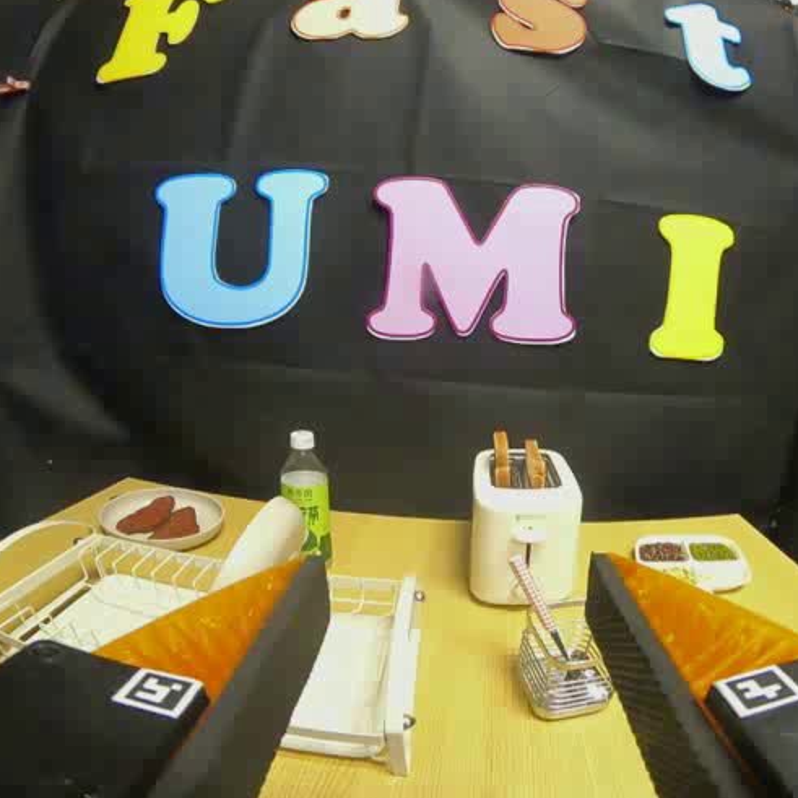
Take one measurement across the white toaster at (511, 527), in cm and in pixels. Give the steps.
True size ≈ 11.4 cm
Edge pixels: (473, 527), (579, 527)
Size in pixels = 579 - 473 = 106 px
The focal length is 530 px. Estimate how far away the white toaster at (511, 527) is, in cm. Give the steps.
Distance from the camera = focal length × true size / size in pixels = 530 × 11.4 / 106 = 57.0 cm
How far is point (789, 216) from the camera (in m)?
0.909
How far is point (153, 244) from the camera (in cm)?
82.3
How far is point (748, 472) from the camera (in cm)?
94.6
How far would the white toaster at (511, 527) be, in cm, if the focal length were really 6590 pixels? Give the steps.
Distance from the camera = focal length × true size / size in pixels = 6590 × 11.4 / 106 = 708.7 cm
